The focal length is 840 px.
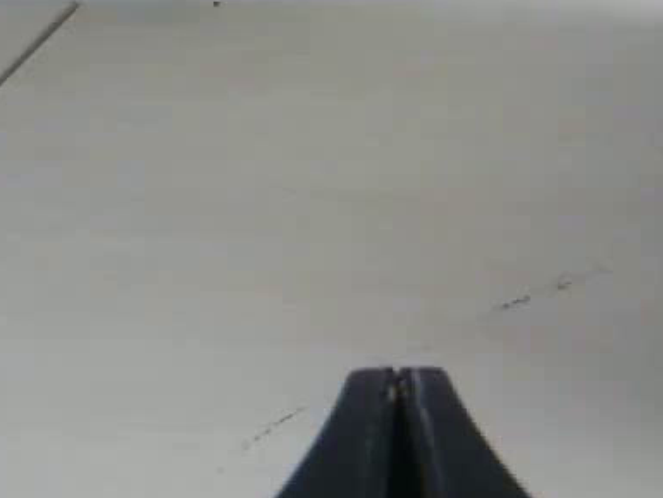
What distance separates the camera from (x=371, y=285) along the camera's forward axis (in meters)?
0.389

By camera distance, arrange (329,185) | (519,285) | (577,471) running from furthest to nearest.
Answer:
(329,185) → (519,285) → (577,471)

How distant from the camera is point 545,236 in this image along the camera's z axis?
40.2 centimetres

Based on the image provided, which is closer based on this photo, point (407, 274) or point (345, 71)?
point (407, 274)

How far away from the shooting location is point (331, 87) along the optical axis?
0.543m

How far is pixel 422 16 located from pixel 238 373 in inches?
14.00

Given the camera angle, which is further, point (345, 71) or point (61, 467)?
point (345, 71)

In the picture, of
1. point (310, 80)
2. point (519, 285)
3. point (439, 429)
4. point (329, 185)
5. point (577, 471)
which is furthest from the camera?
point (310, 80)

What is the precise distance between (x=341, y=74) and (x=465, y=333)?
0.252 meters

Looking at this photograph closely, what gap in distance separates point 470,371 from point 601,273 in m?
0.085

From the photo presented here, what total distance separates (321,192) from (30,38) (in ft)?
1.052

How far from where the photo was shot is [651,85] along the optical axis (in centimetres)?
50.2

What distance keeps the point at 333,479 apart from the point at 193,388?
27.4 cm

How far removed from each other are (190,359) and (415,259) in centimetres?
11.2

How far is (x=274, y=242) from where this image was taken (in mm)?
422

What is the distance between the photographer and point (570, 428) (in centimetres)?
31.4

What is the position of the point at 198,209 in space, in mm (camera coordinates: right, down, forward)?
(-69, -21, 451)

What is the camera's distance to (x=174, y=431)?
33.7cm

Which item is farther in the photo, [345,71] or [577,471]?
[345,71]

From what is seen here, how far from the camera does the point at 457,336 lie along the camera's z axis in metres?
0.357

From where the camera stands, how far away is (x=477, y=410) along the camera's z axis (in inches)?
12.81

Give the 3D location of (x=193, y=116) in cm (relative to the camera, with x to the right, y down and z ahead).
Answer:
(-8.5, -8.3, 53.1)

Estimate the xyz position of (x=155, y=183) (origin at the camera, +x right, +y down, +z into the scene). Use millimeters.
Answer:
(-97, -36, 475)
